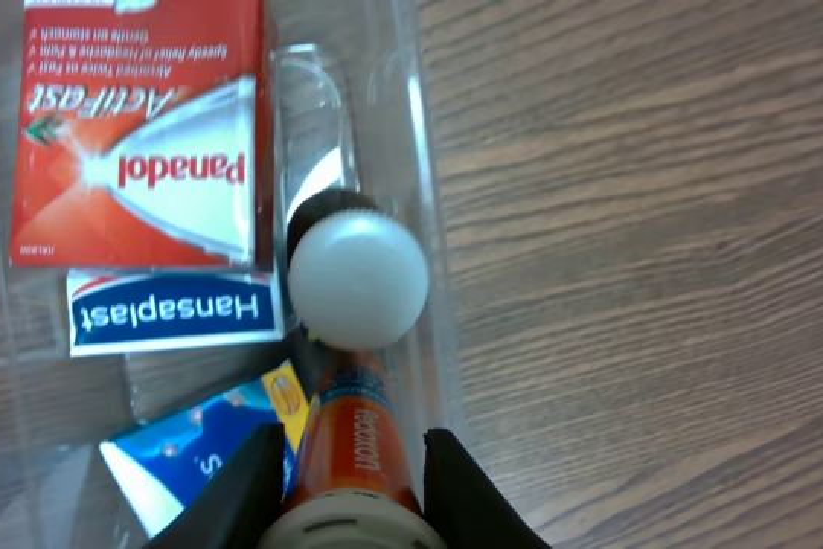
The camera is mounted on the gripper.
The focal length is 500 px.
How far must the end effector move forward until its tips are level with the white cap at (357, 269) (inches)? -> About 0.9 in.
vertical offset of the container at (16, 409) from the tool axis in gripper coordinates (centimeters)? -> 7.7 cm down.
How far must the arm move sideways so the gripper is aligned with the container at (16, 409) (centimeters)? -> 14.9 cm left.
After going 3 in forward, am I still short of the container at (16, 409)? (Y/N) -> Y.
